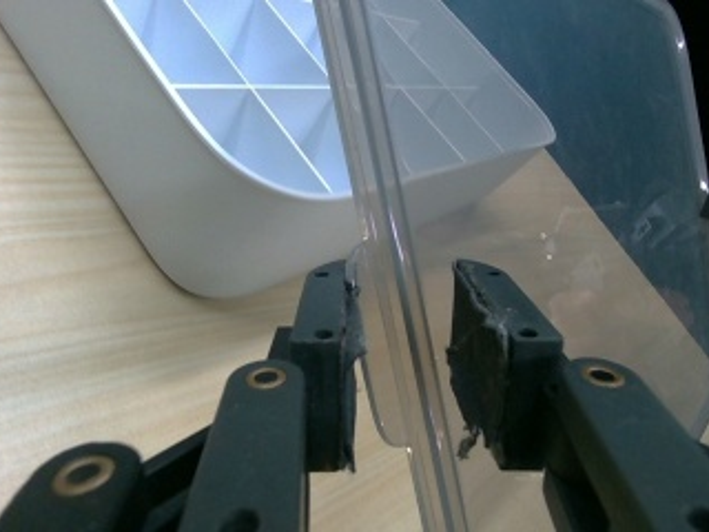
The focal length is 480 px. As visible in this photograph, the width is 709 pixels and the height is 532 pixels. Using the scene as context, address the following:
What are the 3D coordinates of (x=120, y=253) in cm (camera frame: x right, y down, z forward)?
(-9.6, -0.5, 19.9)

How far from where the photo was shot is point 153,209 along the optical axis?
187mm

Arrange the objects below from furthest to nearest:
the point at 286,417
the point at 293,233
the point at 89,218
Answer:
the point at 89,218 → the point at 293,233 → the point at 286,417

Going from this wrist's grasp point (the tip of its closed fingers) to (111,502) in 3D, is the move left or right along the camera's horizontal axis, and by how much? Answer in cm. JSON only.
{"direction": "left", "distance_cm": 3.8}

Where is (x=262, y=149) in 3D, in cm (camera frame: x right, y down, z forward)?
(-4.2, -5.3, 22.2)

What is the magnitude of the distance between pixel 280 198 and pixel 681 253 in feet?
0.799

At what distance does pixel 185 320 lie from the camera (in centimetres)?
19.8

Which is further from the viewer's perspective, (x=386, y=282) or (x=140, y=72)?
(x=140, y=72)

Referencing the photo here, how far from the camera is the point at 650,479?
0.161ft

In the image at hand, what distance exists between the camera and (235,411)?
0.204ft

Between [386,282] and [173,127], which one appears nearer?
[386,282]

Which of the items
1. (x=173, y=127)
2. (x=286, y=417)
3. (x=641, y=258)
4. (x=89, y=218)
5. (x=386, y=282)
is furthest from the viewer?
(x=641, y=258)

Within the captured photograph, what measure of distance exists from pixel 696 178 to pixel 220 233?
29.5 cm

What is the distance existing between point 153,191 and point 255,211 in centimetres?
4.7

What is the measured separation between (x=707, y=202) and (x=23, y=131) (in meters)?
0.376

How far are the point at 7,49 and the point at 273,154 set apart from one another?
0.134 m

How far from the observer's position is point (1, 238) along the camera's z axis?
0.578ft

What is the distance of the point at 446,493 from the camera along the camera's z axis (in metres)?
0.088

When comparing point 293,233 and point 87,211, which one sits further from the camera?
point 87,211

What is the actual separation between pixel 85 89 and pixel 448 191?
0.489ft

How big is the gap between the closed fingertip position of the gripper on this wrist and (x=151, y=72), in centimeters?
11.3

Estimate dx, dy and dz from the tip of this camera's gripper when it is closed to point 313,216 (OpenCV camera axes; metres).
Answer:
(-0.027, -0.025, 0.058)

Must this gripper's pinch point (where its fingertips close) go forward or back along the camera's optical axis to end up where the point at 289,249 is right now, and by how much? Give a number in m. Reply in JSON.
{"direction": "forward", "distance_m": 0.076}

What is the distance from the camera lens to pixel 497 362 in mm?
76

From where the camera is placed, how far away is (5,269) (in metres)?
0.171

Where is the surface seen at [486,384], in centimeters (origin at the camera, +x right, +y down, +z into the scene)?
(2.2, 2.0, 8.1)

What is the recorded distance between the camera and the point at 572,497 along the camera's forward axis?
0.213ft
